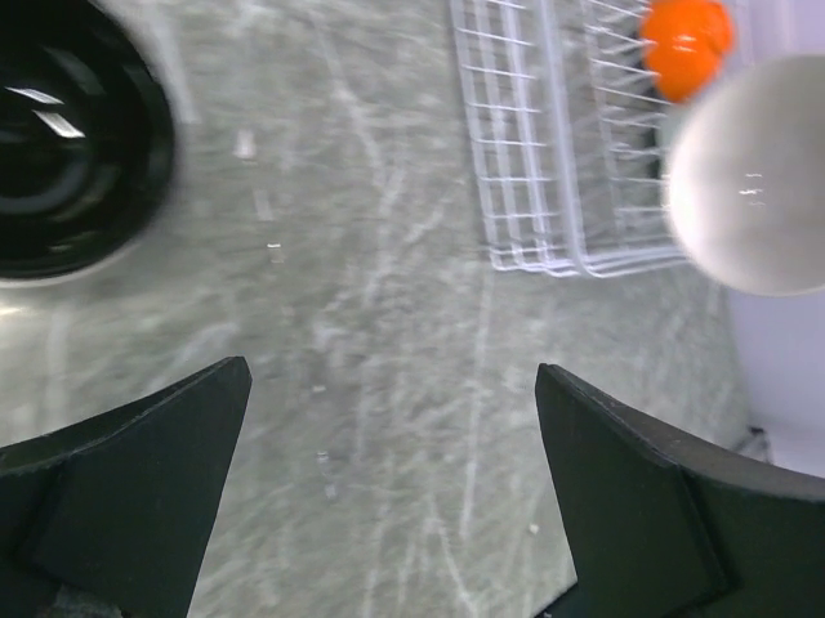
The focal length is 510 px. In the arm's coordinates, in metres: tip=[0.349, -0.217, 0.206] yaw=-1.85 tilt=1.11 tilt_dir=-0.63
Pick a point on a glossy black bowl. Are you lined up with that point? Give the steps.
Glossy black bowl: pixel (87, 128)
Going straight down, the gripper lands at: (224, 370)
Offset right in the picture ≈ -0.081 m
Offset up in the picture ≈ 0.102 m
Picture right, in the arm's axes = (cos(yaw), sin(yaw)) = (cos(-1.85), sin(-1.85)) = (-0.276, -0.961)
Picture up, in the arm's axes = (-sin(yaw), cos(yaw)) = (0.961, -0.276)
Move = offset right · picture right + offset up · picture up = -0.081 · (-0.276, -0.961) + 0.102 · (0.961, -0.276) = (0.120, 0.050) m
Target = tip + move = (0.349, -0.217) + (0.120, 0.050) = (0.469, -0.167) m
Distance to move = √(0.120² + 0.050²) = 0.130 m
Lined up (within 0.02 m)? 0.130 ≥ 0.02, so no
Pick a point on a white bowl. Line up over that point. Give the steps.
White bowl: pixel (745, 161)
Going straight down, the gripper lands at: (224, 370)
Offset right in the picture ≈ 0.224 m
Offset up in the picture ≈ 0.118 m
Picture right, in the arm's axes = (cos(yaw), sin(yaw)) = (cos(-1.85), sin(-1.85)) = (-0.276, -0.961)
Picture up, in the arm's axes = (-sin(yaw), cos(yaw)) = (0.961, -0.276)
Move = offset right · picture right + offset up · picture up = 0.224 · (-0.276, -0.961) + 0.118 · (0.961, -0.276) = (0.052, -0.248) m
Target = tip + move = (0.349, -0.217) + (0.052, -0.248) = (0.401, -0.465) m
Distance to move = √(0.052² + (-0.248)²) = 0.253 m
Lined up to begin with (within 0.02 m)? 0.253 ≥ 0.02, so no
